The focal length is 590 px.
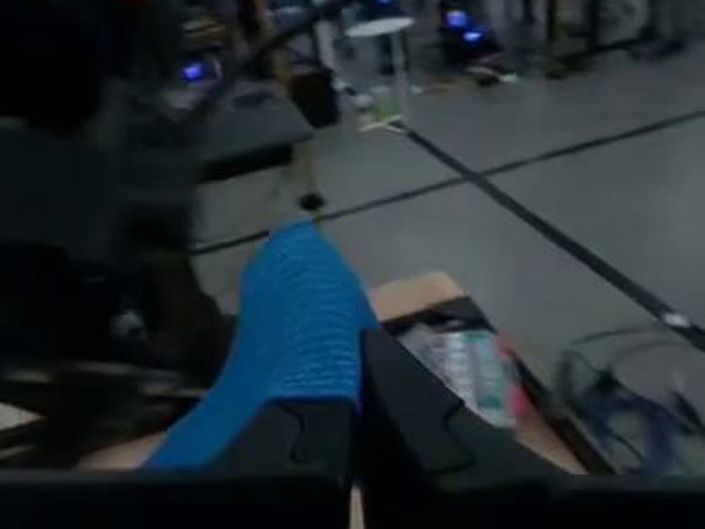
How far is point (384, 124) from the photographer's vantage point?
402.9 centimetres

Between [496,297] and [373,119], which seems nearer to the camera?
[496,297]

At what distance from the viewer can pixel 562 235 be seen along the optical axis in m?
2.510

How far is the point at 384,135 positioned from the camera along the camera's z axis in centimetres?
386.3

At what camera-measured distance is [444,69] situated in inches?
186.12

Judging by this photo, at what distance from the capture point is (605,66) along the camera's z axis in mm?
4335

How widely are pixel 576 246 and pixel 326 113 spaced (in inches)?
89.83

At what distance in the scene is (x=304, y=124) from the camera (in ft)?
3.652

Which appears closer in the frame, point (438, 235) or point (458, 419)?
point (458, 419)

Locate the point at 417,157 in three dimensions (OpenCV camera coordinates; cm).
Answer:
(36.5, -62.7, 347.5)

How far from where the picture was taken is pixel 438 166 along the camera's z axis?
3.296 m

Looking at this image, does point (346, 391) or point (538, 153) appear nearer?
point (346, 391)

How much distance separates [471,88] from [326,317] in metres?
4.603

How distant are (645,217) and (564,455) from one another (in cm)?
217.0

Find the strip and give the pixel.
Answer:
[284,322]

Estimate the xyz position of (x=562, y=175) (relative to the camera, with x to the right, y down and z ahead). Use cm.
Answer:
(101.4, -43.8, 298.4)

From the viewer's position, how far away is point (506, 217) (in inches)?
106.91

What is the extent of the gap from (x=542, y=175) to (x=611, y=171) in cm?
30.7
